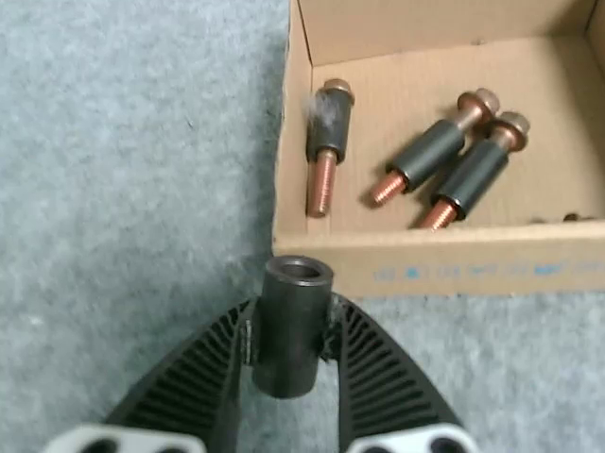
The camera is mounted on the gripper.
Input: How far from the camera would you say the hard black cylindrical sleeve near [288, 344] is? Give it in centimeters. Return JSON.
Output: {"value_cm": 11.7}
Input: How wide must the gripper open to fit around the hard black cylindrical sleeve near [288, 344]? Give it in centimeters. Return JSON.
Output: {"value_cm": 2.2}
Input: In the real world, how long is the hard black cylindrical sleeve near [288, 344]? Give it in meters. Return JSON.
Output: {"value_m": 0.041}
